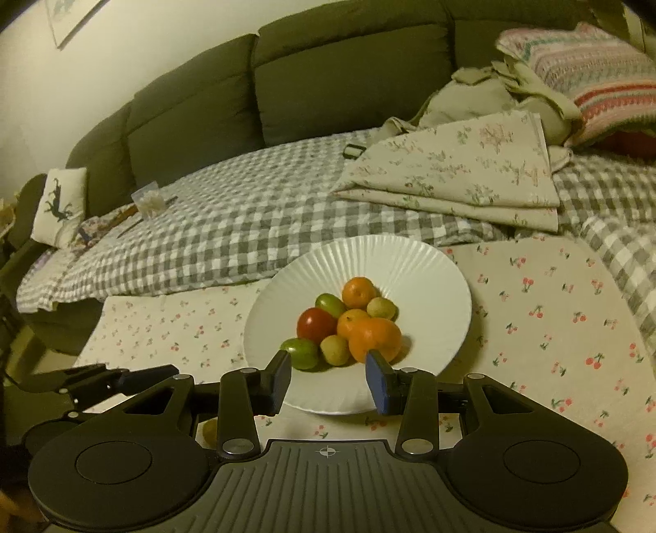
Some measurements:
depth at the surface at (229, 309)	38.5cm
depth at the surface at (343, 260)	34.7cm
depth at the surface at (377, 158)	45.3cm
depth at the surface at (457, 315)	23.7cm
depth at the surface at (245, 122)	80.7cm
